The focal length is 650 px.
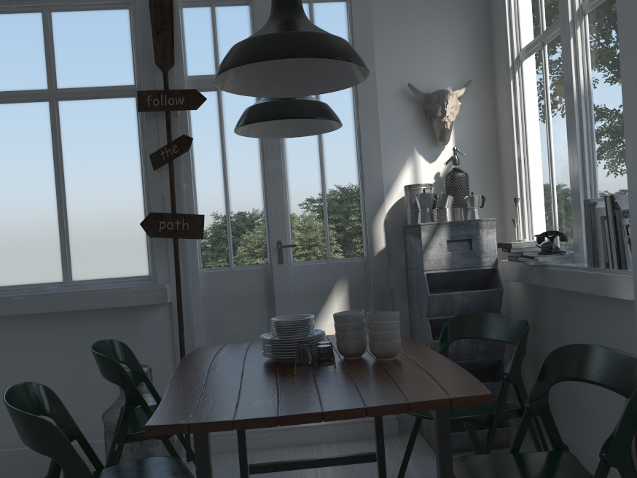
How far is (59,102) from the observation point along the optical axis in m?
4.75

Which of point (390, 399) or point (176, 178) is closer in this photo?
point (390, 399)

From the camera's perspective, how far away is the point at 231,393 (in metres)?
2.37

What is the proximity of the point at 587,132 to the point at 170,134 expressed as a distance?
274 cm

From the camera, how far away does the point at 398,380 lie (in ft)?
7.75

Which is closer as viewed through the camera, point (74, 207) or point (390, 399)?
point (390, 399)

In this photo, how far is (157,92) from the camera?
15.1 feet

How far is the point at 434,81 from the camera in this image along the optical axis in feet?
15.9

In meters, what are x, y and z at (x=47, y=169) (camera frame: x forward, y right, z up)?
(4.74, -1.95, 0.50)

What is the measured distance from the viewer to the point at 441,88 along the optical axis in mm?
4847

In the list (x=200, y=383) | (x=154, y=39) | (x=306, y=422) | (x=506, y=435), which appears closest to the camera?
(x=306, y=422)

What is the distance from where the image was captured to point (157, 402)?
12.4ft

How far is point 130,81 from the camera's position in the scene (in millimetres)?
4775

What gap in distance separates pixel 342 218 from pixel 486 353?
1.46m

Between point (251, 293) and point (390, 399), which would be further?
point (251, 293)

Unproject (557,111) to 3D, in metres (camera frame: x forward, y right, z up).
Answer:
(3.97, 1.48, 0.79)

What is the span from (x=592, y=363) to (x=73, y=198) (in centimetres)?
373

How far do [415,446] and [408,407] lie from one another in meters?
2.56

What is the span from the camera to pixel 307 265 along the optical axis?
482 cm

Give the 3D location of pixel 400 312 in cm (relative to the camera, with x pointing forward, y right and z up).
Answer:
(482, 62, -55)

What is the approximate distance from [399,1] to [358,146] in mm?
1121

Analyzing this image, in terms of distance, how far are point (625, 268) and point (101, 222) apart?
351cm

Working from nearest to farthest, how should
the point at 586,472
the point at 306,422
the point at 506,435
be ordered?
the point at 306,422 → the point at 586,472 → the point at 506,435
